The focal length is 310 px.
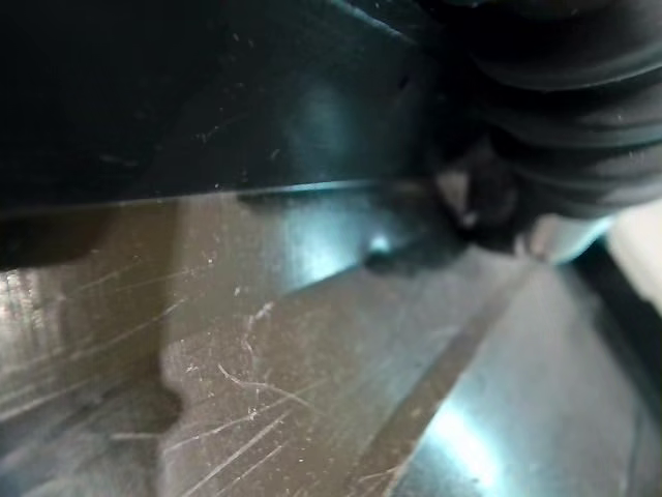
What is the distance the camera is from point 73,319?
0.08 m

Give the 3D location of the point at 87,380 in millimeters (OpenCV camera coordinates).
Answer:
(-37, 18, 46)

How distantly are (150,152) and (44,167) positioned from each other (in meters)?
0.06

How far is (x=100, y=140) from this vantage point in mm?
92

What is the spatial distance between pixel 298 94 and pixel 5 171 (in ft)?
0.15

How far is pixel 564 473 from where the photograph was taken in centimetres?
12.6

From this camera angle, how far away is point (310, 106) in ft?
0.21

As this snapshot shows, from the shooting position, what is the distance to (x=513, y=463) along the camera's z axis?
4.01 inches

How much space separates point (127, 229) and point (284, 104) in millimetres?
75

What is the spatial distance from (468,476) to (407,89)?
0.353ft

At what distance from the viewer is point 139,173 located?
4.16 inches

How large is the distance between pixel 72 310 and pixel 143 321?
22 millimetres

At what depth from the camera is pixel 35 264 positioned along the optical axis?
0.276 ft

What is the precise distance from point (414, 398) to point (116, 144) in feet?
0.38

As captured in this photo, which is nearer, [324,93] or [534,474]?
[324,93]

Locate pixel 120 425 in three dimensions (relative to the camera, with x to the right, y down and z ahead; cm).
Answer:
(-3.2, 2.4, 4.6)

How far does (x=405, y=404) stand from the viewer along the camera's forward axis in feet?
0.29

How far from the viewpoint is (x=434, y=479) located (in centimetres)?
8.3

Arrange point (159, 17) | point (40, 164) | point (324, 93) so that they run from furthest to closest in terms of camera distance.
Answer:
point (40, 164) > point (324, 93) > point (159, 17)

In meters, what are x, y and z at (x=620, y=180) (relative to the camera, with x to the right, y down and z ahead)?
(0.068, -0.019, 0.077)

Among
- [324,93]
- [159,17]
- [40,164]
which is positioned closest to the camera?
[159,17]

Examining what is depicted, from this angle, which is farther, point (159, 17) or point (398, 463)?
point (398, 463)
